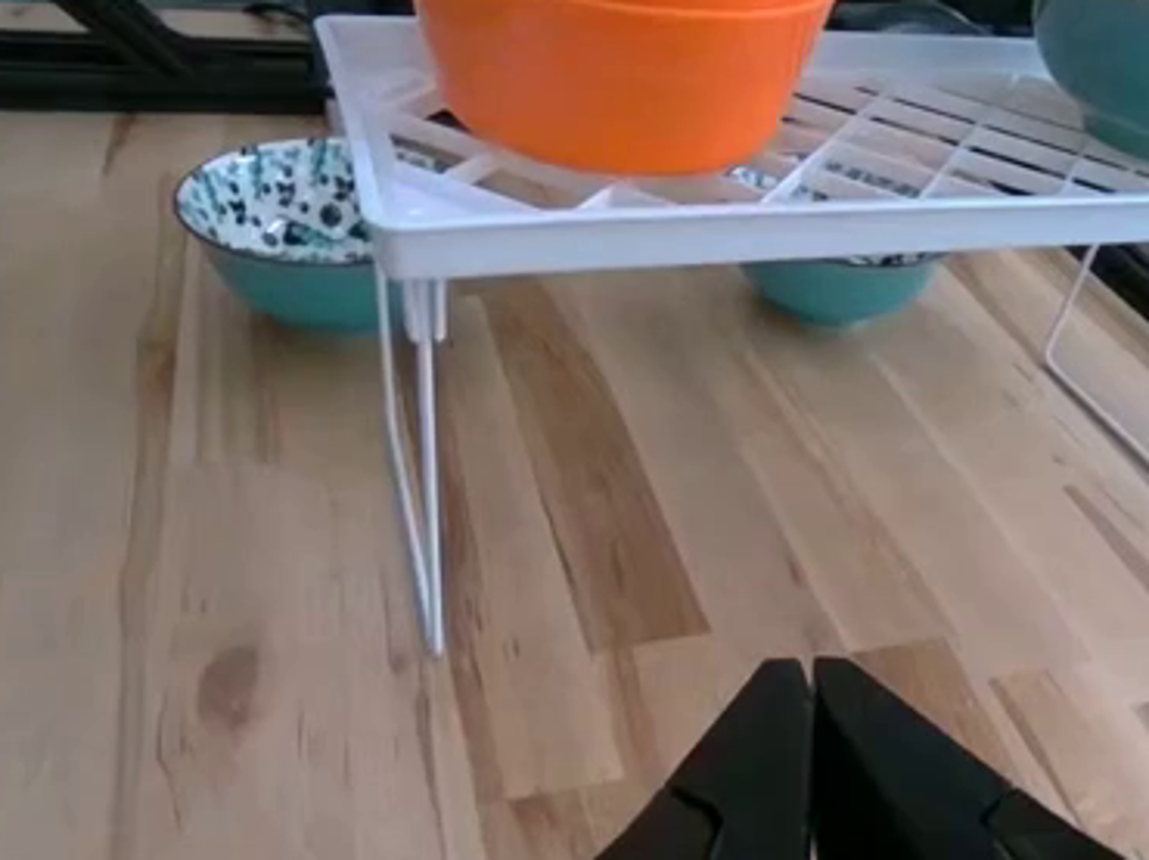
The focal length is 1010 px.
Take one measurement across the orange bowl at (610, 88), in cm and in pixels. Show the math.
Physical size ≈ 9.5 cm
Opposite edges: (435, 66), (795, 80)
Size in pixels = sqrt((795 - 435)^2 + (80 - 66)^2) = 360 px
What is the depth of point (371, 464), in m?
0.391
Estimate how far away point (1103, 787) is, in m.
0.325
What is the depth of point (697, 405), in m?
0.451
